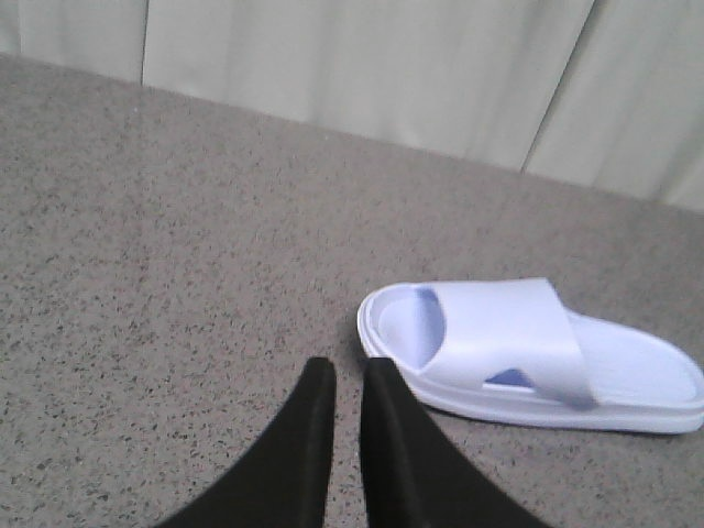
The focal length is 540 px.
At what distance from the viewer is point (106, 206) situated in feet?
1.297

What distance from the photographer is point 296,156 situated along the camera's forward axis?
20.90 inches

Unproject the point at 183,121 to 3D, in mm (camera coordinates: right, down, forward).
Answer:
(-165, -117, 530)

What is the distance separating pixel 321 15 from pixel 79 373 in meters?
0.411

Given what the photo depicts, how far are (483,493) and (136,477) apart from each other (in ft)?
0.739

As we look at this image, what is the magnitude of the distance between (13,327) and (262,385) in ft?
0.448

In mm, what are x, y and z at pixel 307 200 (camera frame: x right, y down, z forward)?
(-39, -36, 472)

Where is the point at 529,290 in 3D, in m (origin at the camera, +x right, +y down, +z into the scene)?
(0.114, 0.031, 0.350)

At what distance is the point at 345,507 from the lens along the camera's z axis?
0.261 meters

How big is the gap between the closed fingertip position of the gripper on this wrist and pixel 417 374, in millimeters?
197

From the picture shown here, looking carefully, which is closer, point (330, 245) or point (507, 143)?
point (330, 245)

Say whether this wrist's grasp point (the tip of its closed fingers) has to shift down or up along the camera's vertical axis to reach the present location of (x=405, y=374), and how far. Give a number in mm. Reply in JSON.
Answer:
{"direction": "down", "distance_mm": 42}

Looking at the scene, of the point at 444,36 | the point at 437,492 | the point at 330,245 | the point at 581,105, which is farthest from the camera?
the point at 581,105

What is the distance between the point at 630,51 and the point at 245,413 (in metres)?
0.534

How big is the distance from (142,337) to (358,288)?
15.0cm

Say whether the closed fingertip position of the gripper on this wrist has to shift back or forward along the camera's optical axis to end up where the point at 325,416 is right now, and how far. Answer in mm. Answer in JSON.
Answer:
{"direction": "back", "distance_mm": 29}

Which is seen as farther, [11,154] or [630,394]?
[11,154]

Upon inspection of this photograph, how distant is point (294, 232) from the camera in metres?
0.428

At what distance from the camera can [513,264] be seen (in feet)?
1.560

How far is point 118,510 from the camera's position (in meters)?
0.235

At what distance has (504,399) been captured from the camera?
1.032 feet

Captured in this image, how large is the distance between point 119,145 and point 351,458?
0.330 meters

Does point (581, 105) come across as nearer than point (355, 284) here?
No

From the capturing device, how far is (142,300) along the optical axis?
33.3 centimetres

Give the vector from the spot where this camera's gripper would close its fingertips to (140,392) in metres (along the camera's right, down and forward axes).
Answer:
(-0.110, 0.045, 0.167)

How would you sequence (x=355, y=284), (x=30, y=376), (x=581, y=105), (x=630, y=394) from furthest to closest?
1. (x=581, y=105)
2. (x=355, y=284)
3. (x=630, y=394)
4. (x=30, y=376)

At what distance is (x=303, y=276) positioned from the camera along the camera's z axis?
390 millimetres
